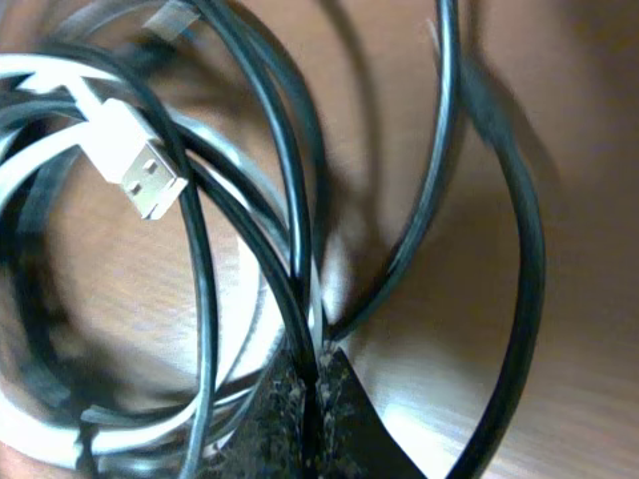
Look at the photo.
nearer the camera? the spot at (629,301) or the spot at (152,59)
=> the spot at (629,301)
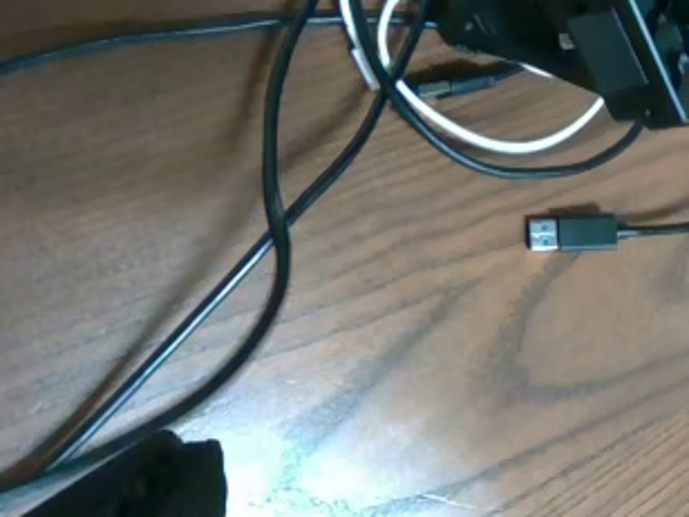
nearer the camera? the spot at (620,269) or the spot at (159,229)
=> the spot at (159,229)
